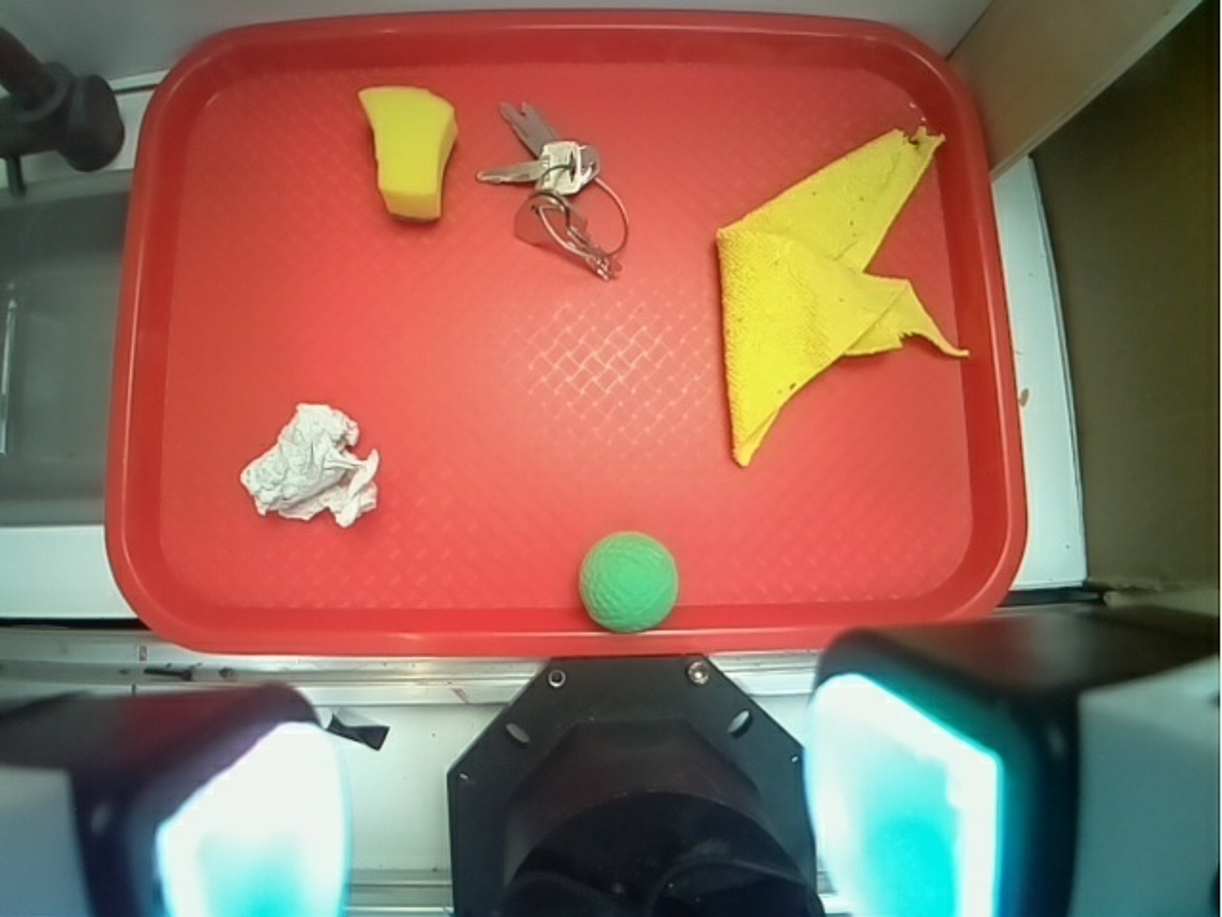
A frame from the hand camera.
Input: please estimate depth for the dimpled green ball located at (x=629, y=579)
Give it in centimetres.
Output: About 28.3 cm.
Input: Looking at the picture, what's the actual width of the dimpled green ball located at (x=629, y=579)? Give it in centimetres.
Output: About 4.5 cm.
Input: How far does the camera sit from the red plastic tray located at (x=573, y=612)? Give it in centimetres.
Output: About 30.7 cm.
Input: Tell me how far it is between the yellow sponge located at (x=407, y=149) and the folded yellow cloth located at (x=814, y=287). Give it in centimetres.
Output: About 21.9 cm.
